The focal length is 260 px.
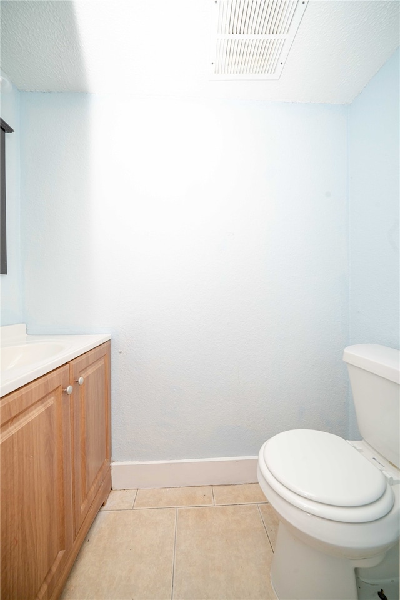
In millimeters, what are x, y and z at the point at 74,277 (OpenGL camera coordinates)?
(-689, 122, -1436)

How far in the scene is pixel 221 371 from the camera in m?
1.49

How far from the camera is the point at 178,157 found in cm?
146

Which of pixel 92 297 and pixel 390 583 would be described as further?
pixel 92 297

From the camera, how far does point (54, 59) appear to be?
4.01ft

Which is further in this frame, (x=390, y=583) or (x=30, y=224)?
(x=30, y=224)

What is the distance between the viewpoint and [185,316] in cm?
147

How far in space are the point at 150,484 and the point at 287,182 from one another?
187 cm

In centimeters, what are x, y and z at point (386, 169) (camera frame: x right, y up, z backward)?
(91, 63, -127)

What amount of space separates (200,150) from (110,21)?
619 mm

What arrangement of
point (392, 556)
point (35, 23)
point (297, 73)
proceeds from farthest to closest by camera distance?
1. point (297, 73)
2. point (35, 23)
3. point (392, 556)

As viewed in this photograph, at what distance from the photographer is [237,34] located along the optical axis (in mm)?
1116

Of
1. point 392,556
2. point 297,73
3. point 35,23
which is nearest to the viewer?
point 392,556

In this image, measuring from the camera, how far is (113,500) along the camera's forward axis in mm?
1349

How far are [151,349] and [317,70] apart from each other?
1667 mm

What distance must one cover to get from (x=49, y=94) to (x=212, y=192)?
1028mm

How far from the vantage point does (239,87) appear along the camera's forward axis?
139 cm

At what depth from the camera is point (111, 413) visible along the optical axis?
1451 mm

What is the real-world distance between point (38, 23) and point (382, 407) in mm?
2055

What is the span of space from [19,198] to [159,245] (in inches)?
31.2

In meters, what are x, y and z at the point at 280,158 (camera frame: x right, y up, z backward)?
(0.46, 0.81, -1.50)

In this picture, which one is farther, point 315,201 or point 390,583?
point 315,201

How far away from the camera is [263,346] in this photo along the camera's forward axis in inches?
59.1
